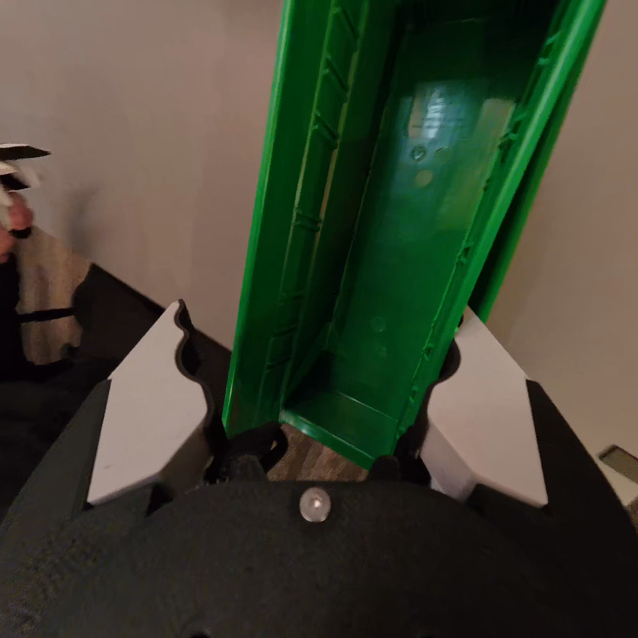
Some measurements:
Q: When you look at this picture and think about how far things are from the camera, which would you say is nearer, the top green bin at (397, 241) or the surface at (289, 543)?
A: the surface at (289, 543)
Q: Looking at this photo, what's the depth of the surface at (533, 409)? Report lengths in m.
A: 0.072 m
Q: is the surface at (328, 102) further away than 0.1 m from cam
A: yep
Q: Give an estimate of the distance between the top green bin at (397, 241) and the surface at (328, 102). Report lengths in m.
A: 0.086 m
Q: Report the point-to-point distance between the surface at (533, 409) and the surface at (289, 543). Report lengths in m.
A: 0.070 m
